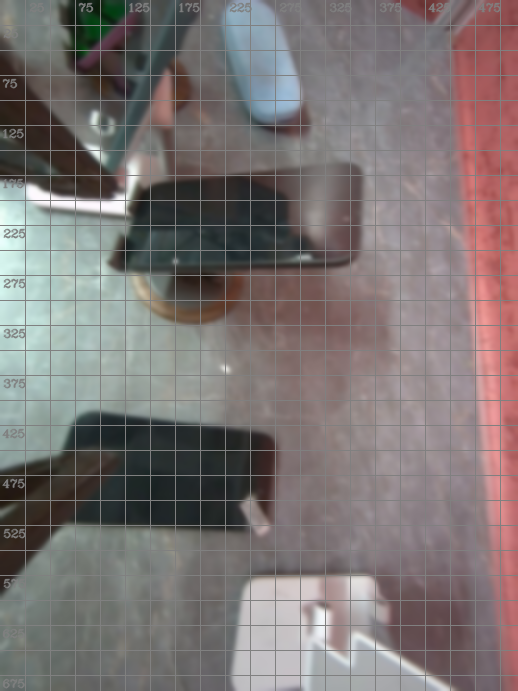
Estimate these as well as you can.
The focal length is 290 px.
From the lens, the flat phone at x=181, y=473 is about 23 centimetres away.
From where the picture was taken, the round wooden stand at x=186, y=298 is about 25 centimetres away.
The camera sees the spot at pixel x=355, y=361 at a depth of 30 centimetres.
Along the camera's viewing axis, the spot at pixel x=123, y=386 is 24 centimetres out.
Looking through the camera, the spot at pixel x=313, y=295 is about 30 centimetres away.
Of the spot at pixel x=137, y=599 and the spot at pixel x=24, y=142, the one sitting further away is the spot at pixel x=137, y=599.
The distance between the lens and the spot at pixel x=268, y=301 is 28 centimetres.
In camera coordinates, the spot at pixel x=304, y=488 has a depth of 27 centimetres.
